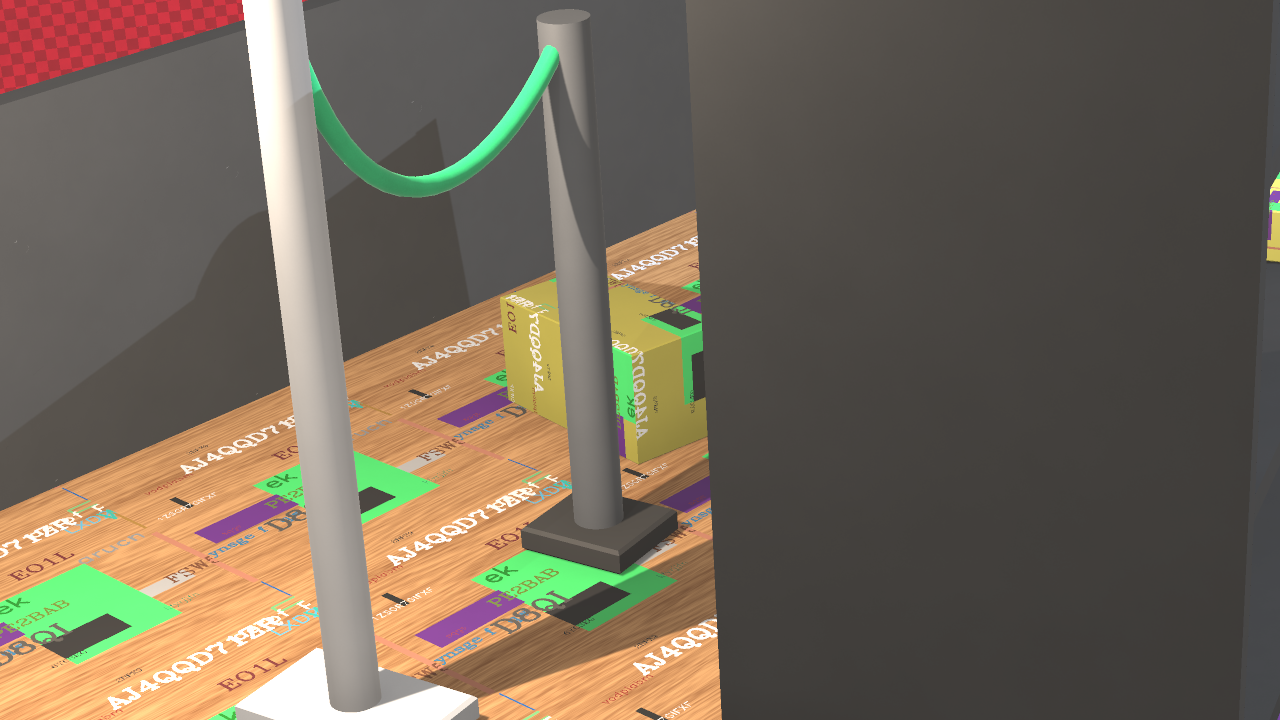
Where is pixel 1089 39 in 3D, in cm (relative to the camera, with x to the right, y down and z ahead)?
(18.2, -13.0, 100.3)

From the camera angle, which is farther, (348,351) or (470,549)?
(348,351)

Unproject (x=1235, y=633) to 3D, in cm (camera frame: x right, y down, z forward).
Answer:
(26.0, 11.9, 108.2)

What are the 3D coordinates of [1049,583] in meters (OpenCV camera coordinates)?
(0.183, 0.100, 1.110)

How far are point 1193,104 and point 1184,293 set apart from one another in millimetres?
82

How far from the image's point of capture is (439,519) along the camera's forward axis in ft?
4.78

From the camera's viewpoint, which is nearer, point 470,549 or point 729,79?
point 729,79

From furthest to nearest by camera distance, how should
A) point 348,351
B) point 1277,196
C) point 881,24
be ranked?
point 348,351 > point 1277,196 > point 881,24

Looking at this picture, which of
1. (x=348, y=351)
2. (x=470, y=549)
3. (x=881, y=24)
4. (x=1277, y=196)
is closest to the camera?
(x=881, y=24)

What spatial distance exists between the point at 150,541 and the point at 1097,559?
1.985 ft

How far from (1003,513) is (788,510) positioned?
0.341 feet

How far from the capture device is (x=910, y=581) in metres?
1.14

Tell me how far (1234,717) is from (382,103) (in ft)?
2.79

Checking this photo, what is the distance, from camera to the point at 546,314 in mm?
1544

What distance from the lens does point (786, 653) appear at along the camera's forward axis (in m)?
1.19

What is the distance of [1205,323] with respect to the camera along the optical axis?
103.1 centimetres

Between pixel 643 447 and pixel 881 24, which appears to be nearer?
pixel 881 24

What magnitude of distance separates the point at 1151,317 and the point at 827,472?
0.573 ft

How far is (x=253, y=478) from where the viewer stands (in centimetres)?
152.1

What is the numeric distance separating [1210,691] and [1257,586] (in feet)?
0.72

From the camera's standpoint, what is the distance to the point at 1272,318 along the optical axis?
124.2 cm

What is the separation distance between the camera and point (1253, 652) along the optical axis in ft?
4.08

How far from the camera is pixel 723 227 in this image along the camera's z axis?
1107 millimetres
